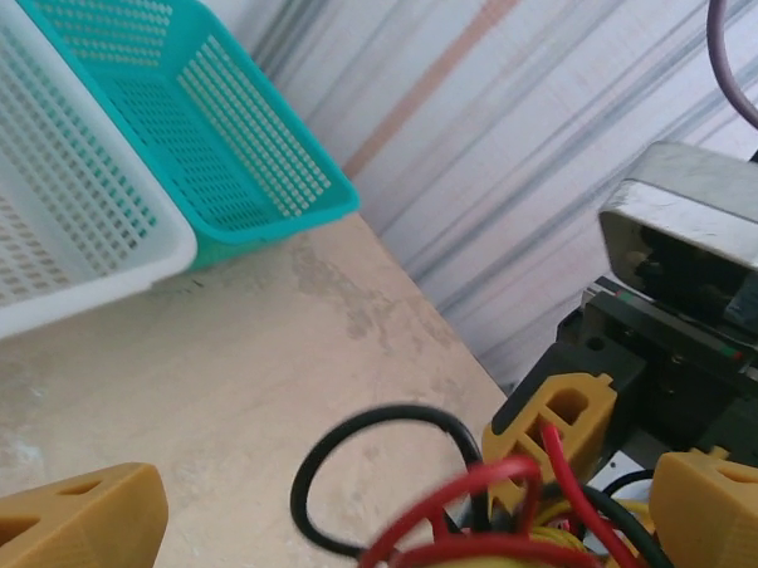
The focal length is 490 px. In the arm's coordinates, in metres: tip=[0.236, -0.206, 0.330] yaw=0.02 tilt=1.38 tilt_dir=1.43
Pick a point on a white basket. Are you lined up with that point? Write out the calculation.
White basket: at (93, 231)
Spot straight below the gripper: below the image
Error right in the image ≈ -0.111 m
Error up in the image ≈ 0.290 m
Image right, in the arm's axes = (cos(yaw), sin(yaw)) = (cos(0.02), sin(0.02)) = (1.000, 0.020)
Image up, in the arm's axes = (-sin(yaw), cos(yaw)) = (-0.020, 1.000)
Move = error right · image right + error up · image up = -0.111 · (1.000, 0.020) + 0.290 · (-0.020, 1.000) = (-0.117, 0.288) m
Goal = tip + move = (0.236, -0.206) + (-0.117, 0.288) = (0.119, 0.082) m
Distance to move = √((-0.117)² + 0.288²) = 0.311 m
Lined up (within 0.02 m)? 0.311 ≥ 0.02, so no
